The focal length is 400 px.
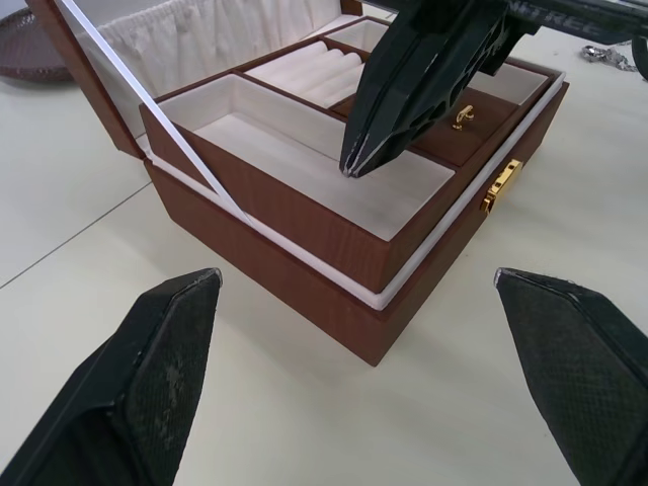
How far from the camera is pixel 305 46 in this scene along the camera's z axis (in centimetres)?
29.7

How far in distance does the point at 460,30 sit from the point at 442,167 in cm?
8.7

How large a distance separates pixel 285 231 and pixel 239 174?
33 millimetres

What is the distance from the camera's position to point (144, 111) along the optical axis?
20.2 centimetres

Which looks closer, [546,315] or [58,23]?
[546,315]

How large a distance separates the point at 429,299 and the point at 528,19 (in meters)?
0.146

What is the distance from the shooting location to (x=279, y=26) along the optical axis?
300mm

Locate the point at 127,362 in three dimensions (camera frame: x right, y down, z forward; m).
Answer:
(-0.030, 0.018, 0.061)

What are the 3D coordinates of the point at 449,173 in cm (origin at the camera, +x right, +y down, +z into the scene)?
(6.2, -3.4, 20.0)

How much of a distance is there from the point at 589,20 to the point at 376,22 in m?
0.244

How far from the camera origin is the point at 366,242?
0.151m

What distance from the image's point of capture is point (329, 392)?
200mm

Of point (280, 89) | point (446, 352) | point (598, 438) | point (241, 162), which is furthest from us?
point (280, 89)

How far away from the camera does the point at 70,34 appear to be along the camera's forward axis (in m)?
0.190

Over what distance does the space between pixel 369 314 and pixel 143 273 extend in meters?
0.158

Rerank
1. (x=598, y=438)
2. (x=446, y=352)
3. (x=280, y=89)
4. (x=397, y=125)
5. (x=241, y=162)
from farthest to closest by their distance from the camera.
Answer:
(x=280, y=89) → (x=446, y=352) → (x=241, y=162) → (x=397, y=125) → (x=598, y=438)

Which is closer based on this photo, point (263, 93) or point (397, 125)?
point (397, 125)

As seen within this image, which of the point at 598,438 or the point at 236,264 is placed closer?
the point at 598,438

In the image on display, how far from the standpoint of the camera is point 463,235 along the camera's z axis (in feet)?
0.726

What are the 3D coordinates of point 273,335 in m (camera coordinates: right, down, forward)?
(-0.028, 0.051, 0.220)

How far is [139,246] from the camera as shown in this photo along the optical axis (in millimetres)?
266

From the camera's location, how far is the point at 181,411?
7.5cm

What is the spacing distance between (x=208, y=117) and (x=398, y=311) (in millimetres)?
168
